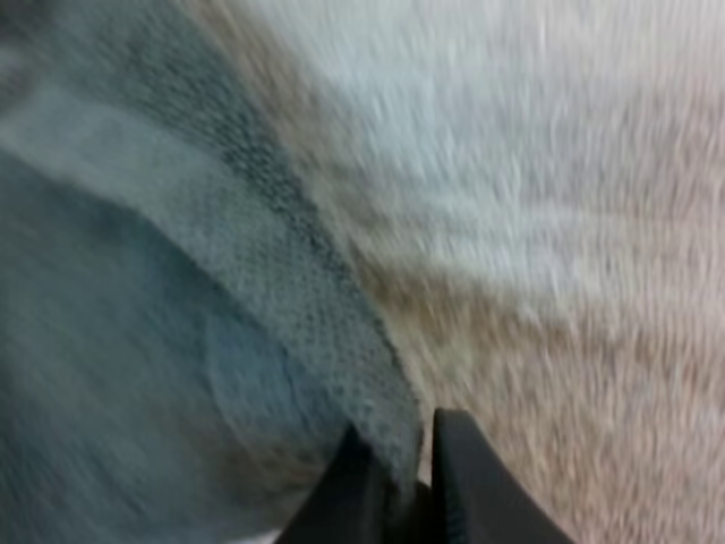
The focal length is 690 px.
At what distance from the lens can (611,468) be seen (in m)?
0.176

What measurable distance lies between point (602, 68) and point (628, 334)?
0.065 meters

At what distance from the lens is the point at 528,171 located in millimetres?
170

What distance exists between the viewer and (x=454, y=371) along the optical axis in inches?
7.02

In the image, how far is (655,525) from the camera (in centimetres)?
17.6

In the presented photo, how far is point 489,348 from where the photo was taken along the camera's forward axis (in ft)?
0.580

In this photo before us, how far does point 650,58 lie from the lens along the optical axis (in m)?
0.163

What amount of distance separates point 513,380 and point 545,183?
0.165 feet

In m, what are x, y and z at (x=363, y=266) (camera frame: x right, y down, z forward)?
(-0.002, -0.004, 0.178)

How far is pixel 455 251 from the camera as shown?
0.175 m

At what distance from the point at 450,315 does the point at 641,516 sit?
70 millimetres

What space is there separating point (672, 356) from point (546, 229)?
1.73 inches

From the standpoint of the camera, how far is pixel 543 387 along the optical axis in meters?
0.176

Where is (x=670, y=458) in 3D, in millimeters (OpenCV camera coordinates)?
(75, 44, 174)

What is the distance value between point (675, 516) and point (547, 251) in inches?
2.93

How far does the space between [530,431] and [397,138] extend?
0.082m

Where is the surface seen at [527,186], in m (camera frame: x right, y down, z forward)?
(0.039, -0.024, 0.170)

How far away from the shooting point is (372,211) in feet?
0.576
